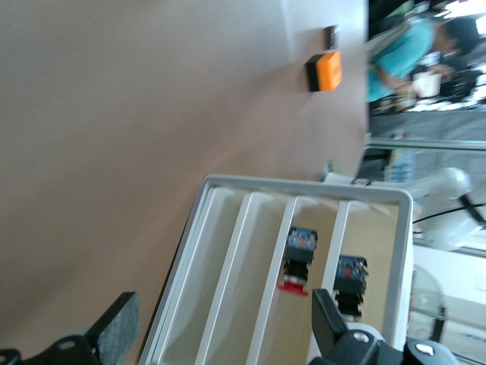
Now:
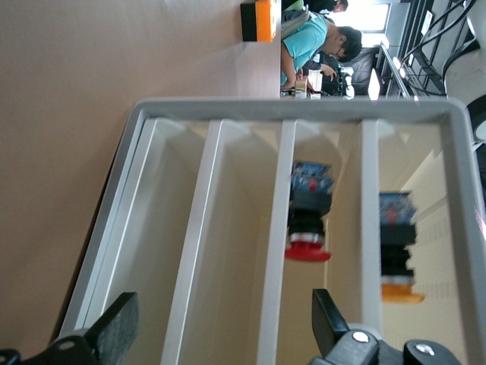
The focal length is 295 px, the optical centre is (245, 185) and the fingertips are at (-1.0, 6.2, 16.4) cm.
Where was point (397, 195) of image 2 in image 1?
[353, 259]
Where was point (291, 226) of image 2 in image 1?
[286, 270]
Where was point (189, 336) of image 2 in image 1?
[215, 340]
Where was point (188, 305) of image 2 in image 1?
[217, 318]
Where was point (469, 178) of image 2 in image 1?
[401, 248]
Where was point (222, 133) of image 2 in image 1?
[252, 202]
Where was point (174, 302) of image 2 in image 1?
[209, 316]
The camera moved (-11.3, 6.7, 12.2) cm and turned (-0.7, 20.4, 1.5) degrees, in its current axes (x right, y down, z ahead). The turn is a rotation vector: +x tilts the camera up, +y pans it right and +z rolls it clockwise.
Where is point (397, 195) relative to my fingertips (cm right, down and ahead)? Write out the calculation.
In image 1: (353, 259)
Lens distortion: small
Without the rotation = (353, 259) rotated by (0.7, -20.4, -1.5) degrees = (245, 249)
Disparity in x = 245 - 397 = -152 px
Pixels from centre = 245 - 245 = 0 px
Depth = (focal length * move right - pixels from centre * move ahead) / disparity = (295 * (-11.3) - 0 * 12.2) / (-152) = (-3333.5 - 0) / (-152) = -3333.5 / (-152) = 21.9 cm
Right of the camera = (x - centre x) * depth / focal length = (397 - 245) * 21.9 / 295 = 11.3 cm
Down from the camera = (y - centre y) * depth / focal length = (195 - 185) * 21.9 / 295 = 0.7 cm
Offset = (right, down, depth) - fingertips = (11.3, 0.7, 21.9) - (-1.0, 6.2, 16.4) = (12.3, -5.5, 5.5) cm
Between the fingers? no
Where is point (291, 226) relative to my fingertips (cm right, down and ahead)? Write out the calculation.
In image 1: (286, 270)
Lens distortion: small
Without the rotation = (286, 270) rotated by (0.7, -20.4, -1.5) degrees = (182, 267)
Disparity in x = 182 - 291 = -109 px
Pixels from centre = 182 - 245 = -63 px
Depth = (focal length * move right - pixels from centre * move ahead) / disparity = (295 * (-11.3) - (-63) * 12.2) / (-109) = (-3333.5 - (-768.6)) / (-109) = -2564.9 / (-109) = 23.5 cm
Right of the camera = (x - centre x) * depth / focal length = (291 - 245) * 23.5 / 295 = 3.7 cm
Down from the camera = (y - centre y) * depth / focal length = (226 - 185) * 23.5 / 295 = 3.3 cm
Offset = (right, down, depth) - fingertips = (3.7, 3.3, 23.5) - (-1.0, 6.2, 16.4) = (4.7, -2.9, 7.1) cm
Between the fingers? no
